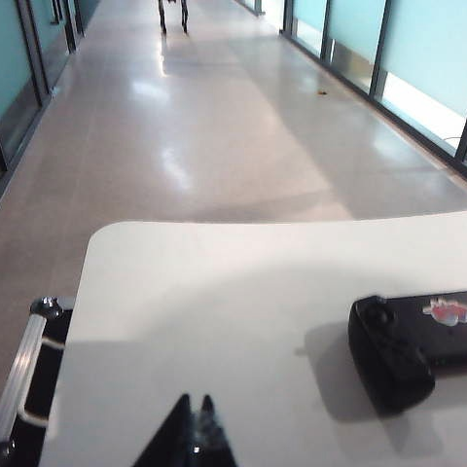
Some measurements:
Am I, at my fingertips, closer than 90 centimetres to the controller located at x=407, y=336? yes
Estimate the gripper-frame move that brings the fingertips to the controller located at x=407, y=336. 15.9 centimetres right, 19.3 centimetres down, 24.0 centimetres forward
